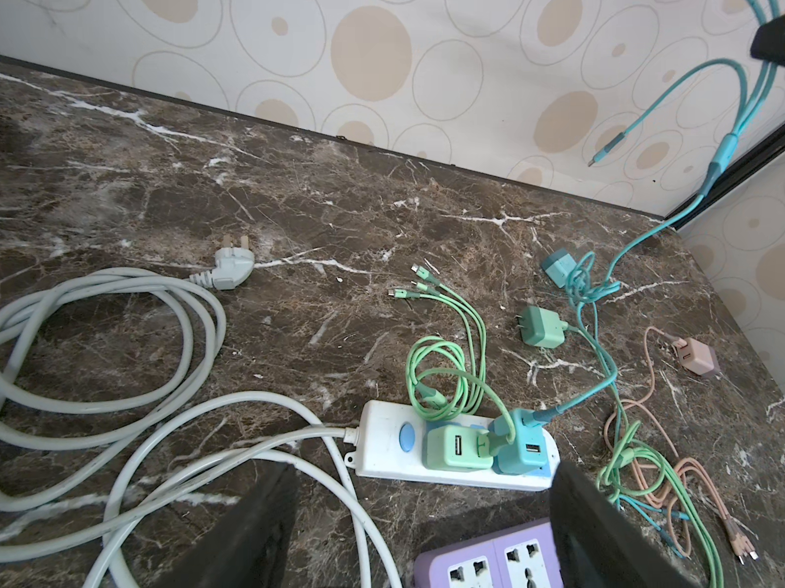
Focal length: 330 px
Supposing the image were spun a quarter turn four times, would the teal plug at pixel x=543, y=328 lie to the right or left of the white power strip?
=> right
If the teal plug were nudged slightly to the left in the image, would the gap between it and the white power strip in the photo shrink?
=> yes
If the picture loses rows of pixels from its top, does the teal plug outlast the white power strip?
=> no
